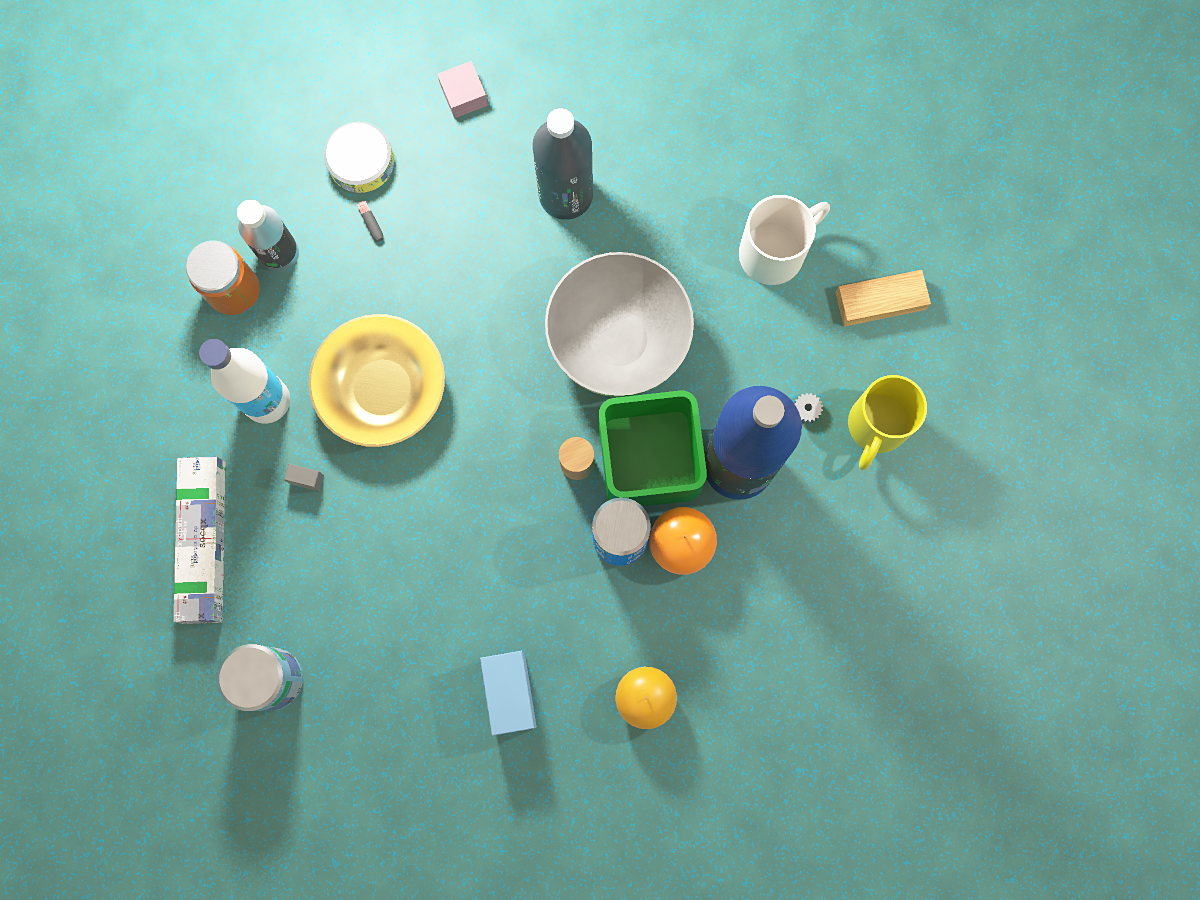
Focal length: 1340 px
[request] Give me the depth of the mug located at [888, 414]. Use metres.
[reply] From where the picture was taken, the mug located at [888, 414] is about 1.66m away.
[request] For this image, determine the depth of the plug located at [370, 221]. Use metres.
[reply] The plug located at [370, 221] has a depth from the camera of 1.70m.
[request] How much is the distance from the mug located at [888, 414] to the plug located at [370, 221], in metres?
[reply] Taking depth into account, the mug located at [888, 414] and the plug located at [370, 221] are 0.69m apart.
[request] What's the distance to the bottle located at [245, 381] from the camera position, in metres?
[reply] The bottle located at [245, 381] sits 1.51m from the camera.
